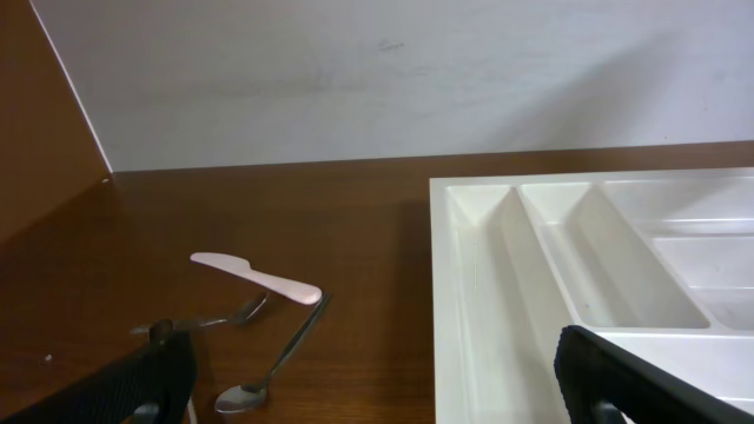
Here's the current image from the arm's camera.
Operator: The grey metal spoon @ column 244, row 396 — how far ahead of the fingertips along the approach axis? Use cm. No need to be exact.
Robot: 11
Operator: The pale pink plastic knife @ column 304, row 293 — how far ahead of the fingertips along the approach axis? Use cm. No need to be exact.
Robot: 22
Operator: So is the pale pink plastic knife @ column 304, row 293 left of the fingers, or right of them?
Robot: left
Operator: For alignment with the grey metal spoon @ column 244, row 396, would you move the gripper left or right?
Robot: left
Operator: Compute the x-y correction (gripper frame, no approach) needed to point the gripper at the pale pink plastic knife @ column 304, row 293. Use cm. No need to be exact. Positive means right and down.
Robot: (-7, 15)
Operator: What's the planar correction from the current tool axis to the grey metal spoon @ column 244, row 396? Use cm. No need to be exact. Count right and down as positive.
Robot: (-9, 16)
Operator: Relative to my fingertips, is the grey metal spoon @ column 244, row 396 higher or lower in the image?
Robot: lower
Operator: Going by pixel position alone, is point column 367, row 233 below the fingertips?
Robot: no
